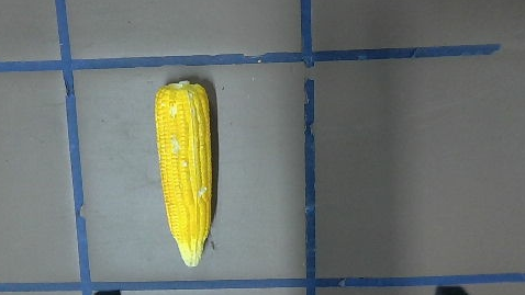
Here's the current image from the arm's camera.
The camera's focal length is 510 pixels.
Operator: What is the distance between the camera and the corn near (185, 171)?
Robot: 47.3 cm
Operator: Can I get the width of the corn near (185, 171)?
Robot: 5.0 cm
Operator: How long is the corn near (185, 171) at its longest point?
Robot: 18.5 cm
